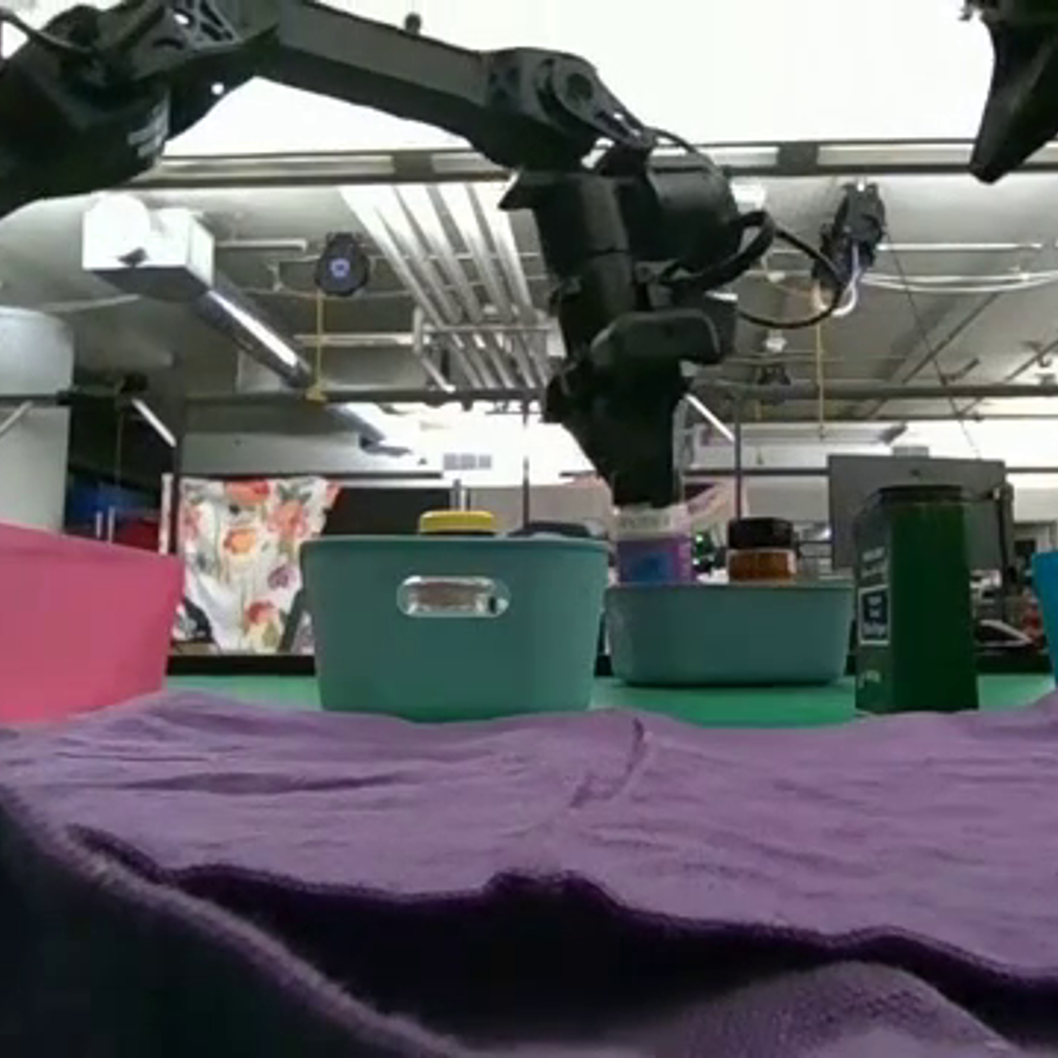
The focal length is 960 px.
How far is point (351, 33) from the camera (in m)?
0.529
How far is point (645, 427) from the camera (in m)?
0.570
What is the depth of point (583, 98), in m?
0.569
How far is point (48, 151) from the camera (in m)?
0.449
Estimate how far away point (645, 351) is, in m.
0.508
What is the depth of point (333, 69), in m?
0.528
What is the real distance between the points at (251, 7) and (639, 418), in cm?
29.9
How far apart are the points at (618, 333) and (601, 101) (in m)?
0.167
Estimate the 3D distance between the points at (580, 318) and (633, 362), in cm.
8.6
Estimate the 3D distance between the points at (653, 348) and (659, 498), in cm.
10.4
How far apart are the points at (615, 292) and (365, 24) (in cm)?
20.1
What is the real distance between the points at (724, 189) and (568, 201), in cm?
11.1
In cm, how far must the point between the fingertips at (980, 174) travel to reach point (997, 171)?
0.9
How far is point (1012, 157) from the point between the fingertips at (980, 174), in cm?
1.7
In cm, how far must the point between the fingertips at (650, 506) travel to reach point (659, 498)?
2.4
